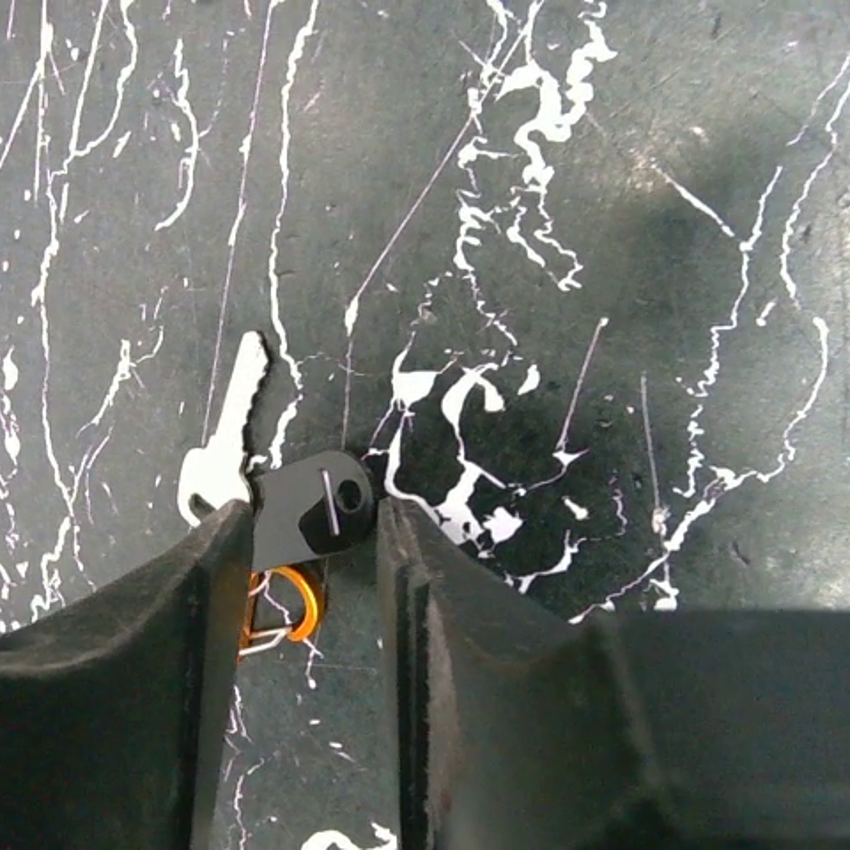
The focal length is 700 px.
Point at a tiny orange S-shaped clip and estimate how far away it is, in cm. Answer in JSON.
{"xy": [305, 585], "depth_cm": 16.2}
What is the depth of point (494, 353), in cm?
13.5
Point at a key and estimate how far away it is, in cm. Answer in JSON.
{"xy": [211, 479], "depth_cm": 17.4}
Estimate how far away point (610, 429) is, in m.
0.128
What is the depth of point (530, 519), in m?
0.140
